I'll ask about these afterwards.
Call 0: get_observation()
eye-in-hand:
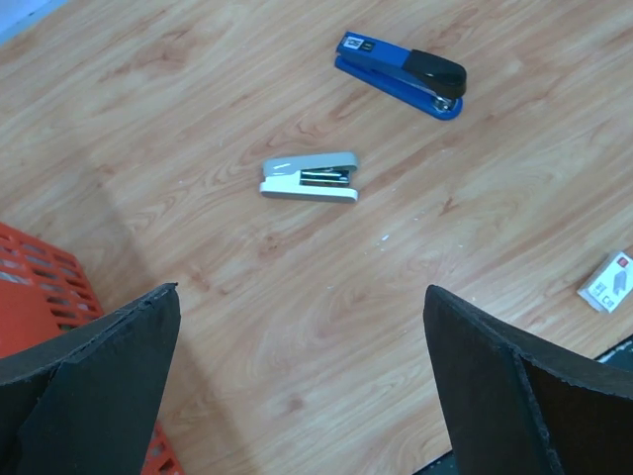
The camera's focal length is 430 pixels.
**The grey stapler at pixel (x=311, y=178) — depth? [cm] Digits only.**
45.8

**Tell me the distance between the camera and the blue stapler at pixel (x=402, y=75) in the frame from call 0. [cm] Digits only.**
45.6

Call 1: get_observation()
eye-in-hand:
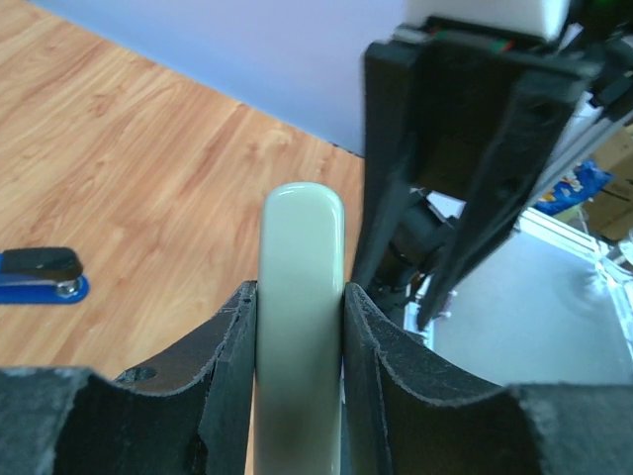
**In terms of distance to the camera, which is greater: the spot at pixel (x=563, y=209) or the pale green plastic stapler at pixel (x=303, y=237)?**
spot at pixel (x=563, y=209)

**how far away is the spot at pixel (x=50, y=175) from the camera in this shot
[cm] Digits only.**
51.8

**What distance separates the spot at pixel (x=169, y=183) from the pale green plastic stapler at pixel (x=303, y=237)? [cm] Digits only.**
49.2

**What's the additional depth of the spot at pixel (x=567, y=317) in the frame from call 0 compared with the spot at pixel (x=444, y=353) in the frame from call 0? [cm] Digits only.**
30.5

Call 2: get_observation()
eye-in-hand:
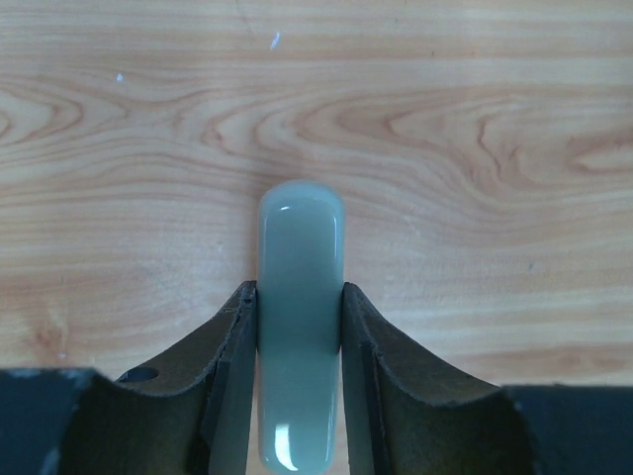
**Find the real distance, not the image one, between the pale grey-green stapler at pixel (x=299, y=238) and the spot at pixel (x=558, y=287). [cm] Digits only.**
13.0

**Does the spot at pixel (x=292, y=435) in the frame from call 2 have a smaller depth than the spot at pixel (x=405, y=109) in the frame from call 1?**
yep

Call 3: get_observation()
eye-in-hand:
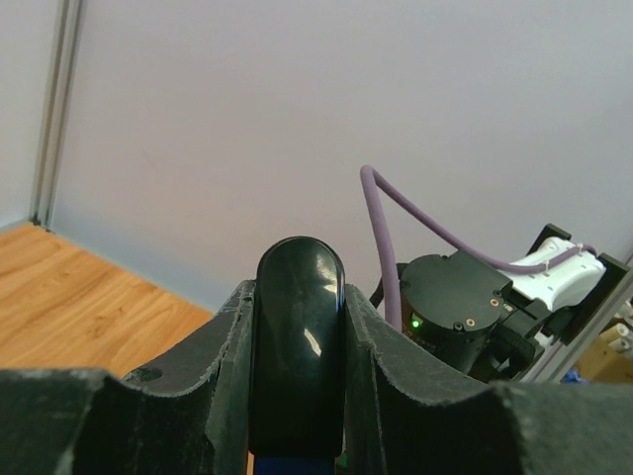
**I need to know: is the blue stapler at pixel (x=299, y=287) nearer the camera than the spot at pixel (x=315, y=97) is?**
yep

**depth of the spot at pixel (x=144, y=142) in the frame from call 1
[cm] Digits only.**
60.9

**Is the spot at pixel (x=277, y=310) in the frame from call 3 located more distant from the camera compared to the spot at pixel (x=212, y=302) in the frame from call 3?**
nope

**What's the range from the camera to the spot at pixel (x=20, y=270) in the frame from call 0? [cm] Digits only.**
36.0

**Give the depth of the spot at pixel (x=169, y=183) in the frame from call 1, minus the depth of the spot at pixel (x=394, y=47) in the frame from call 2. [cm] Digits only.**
40.2

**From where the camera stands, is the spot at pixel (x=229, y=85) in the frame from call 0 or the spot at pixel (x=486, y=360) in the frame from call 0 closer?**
spot at pixel (x=486, y=360) in the frame from call 0

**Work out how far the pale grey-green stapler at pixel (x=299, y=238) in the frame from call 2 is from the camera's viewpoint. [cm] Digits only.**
13.7

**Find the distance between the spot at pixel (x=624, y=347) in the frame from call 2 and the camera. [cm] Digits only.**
20.0

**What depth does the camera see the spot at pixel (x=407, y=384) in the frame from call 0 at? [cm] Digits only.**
43.5

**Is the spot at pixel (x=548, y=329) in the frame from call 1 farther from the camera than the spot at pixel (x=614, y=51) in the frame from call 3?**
yep

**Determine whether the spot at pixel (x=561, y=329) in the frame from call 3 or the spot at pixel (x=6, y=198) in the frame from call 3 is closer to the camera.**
spot at pixel (x=561, y=329) in the frame from call 3

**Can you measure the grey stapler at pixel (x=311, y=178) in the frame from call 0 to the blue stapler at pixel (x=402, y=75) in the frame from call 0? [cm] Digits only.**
14.5

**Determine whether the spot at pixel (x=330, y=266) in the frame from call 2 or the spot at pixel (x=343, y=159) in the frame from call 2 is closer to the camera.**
spot at pixel (x=330, y=266) in the frame from call 2

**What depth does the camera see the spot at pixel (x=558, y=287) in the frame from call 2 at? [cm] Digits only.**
19.5

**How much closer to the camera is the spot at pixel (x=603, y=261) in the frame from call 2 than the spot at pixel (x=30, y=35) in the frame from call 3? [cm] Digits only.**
47.9

